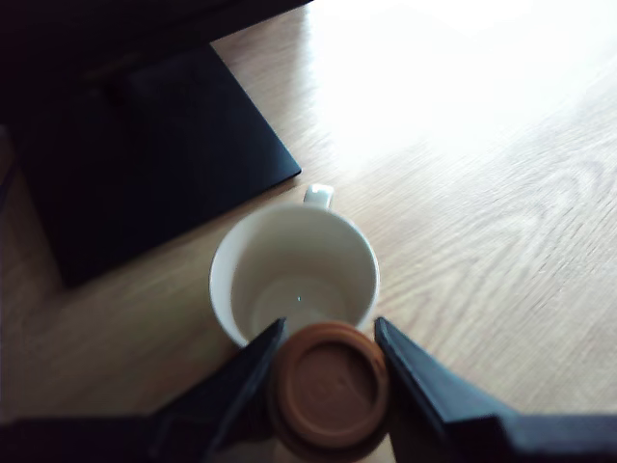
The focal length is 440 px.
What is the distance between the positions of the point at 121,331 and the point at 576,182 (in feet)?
1.09

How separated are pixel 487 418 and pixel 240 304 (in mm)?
201

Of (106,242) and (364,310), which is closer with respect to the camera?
(364,310)

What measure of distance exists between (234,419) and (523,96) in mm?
376

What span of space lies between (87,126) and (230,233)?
0.21 meters

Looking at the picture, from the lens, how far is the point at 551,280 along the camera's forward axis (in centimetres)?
28.8

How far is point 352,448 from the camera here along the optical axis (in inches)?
3.51

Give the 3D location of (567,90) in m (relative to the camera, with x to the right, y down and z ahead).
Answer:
(0.219, -0.120, 0.371)

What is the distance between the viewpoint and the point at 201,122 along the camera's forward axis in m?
0.35

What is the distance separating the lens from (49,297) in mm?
291

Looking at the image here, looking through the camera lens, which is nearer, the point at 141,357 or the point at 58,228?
the point at 141,357

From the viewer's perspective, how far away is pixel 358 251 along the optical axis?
0.23m

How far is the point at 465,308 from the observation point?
28.0 cm

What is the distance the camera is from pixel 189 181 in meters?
0.33

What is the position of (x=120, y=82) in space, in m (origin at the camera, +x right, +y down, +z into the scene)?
(-0.156, -0.125, 0.367)

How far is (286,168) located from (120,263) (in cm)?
13.5

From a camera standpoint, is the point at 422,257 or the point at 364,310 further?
the point at 422,257

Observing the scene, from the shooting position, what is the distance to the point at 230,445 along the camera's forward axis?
0.267ft

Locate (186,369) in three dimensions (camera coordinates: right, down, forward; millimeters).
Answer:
(-73, 84, 267)

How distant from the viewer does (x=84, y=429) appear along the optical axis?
5.7 cm

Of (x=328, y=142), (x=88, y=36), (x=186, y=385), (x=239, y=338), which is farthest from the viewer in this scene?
(x=328, y=142)

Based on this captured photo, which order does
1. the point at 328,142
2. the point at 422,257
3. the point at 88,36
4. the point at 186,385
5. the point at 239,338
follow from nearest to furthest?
the point at 239,338 < the point at 88,36 < the point at 186,385 < the point at 422,257 < the point at 328,142

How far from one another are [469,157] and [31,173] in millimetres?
331
